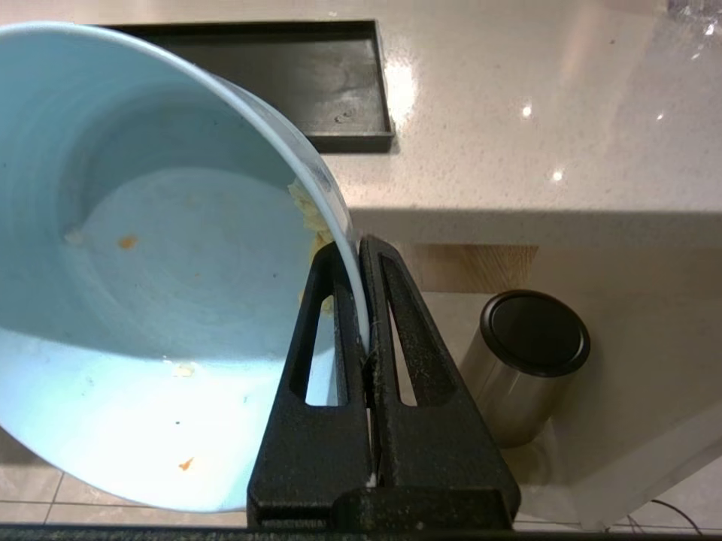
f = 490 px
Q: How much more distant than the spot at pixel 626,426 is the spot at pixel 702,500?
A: Relative to the camera, the spot at pixel 702,500 is deeper than the spot at pixel 626,426 by 0.192 m.
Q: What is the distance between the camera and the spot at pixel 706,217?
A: The distance between the lens and the spot at pixel 706,217 is 0.397 m.
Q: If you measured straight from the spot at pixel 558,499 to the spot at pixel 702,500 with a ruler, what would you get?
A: A string stretched from the spot at pixel 558,499 to the spot at pixel 702,500 would measure 0.300 m.
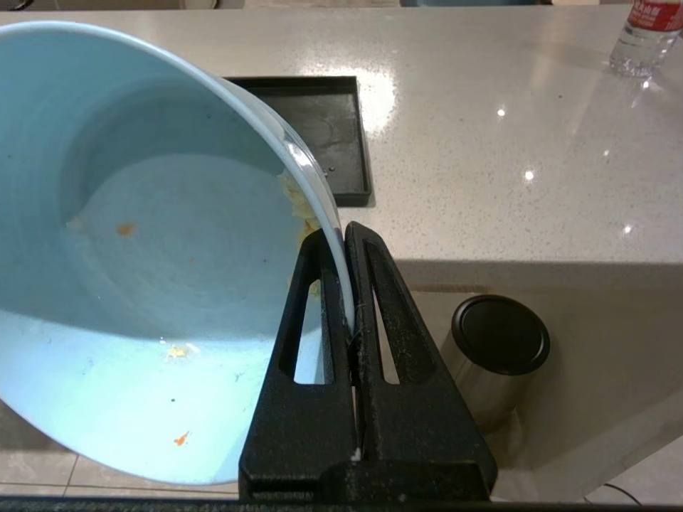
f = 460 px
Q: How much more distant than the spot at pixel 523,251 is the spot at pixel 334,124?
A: Relative to the camera, the spot at pixel 334,124 is deeper than the spot at pixel 523,251 by 0.120 m.
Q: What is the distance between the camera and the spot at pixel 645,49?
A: The distance between the lens and the spot at pixel 645,49 is 0.635 m.
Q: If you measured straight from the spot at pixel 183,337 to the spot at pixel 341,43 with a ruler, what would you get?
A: A string stretched from the spot at pixel 183,337 to the spot at pixel 341,43 would measure 0.637 m.
